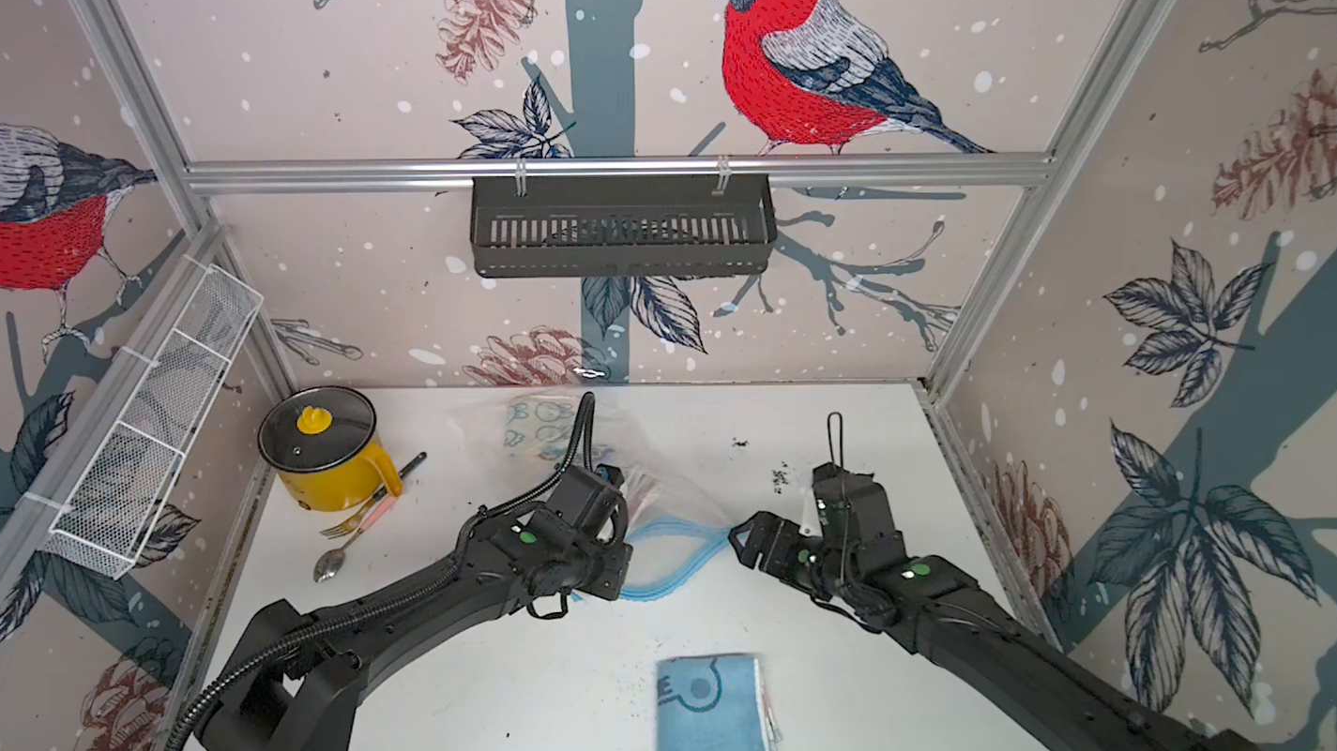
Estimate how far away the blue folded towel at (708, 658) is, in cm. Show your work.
Real size ≈ 12.9 cm
Endpoints: (657, 659), (758, 657)
Size in the image = √((758 − 657)² + (659 − 657)²) = 101 px
Focal length ≈ 680 px
Depth = focal length × real size / size in the image = 680 × 12.9 / 101 = 86.9 cm
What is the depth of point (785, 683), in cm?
88.7
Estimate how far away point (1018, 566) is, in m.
1.05
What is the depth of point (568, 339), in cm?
120.6
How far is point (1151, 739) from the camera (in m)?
0.44
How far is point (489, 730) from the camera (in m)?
0.86
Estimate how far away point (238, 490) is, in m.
1.15
